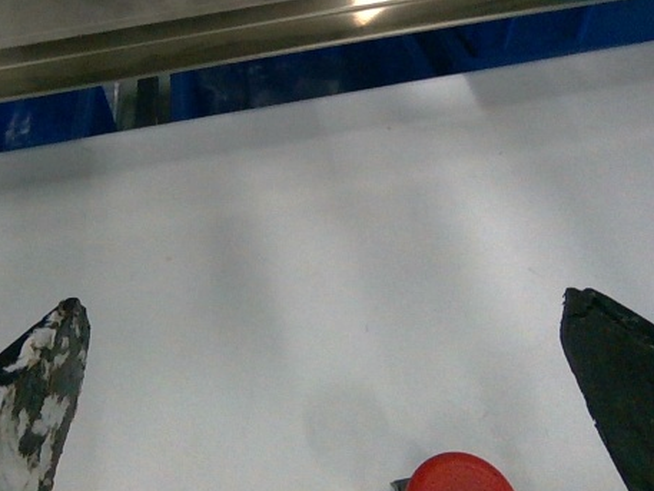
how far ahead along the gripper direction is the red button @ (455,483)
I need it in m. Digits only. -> 0.04
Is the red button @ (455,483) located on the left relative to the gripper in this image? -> no
